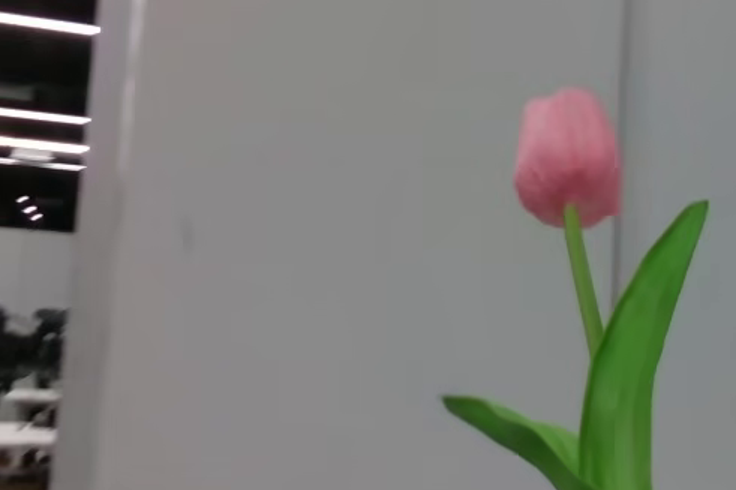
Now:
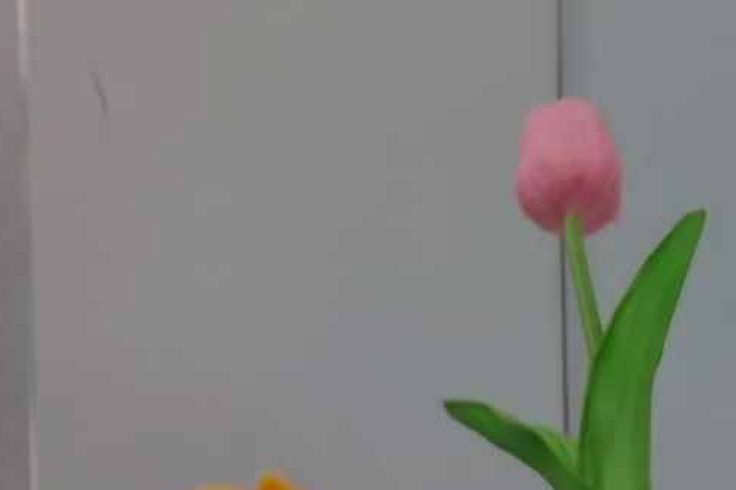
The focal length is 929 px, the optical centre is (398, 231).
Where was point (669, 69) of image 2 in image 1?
[723, 242]
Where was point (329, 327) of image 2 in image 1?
[380, 466]
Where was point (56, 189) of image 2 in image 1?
[138, 317]
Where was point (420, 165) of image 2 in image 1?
[478, 313]
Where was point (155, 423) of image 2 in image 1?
out of view
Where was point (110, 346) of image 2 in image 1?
[172, 470]
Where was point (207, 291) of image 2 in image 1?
[267, 422]
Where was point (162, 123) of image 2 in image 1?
[240, 261]
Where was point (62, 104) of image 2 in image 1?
[152, 239]
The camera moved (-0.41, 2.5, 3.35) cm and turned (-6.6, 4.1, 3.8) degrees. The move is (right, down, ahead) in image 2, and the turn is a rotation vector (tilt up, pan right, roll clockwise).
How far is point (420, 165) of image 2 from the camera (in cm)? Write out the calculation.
Same point in image 1: (478, 313)
Lens distortion: small
Without the rotation = (478, 313) rotated by (6.6, -4.1, -3.8) degrees = (413, 202)
Disparity in y = 202 - 165 = 37 px
Pixels from centre = 202 - 231 = -29 px
Depth = (focal length * move down - pixels from centre * move ahead) / disparity = (929 * 2.5 - (-29) * 3.35) / 37 = (2322.5 - (-97.15)) / 37 = 2419.65 / 37 = 65.4 cm
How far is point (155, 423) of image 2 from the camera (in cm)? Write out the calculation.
Same point in image 1: out of view, so can't triangulate
Depth ~ 60.1 cm
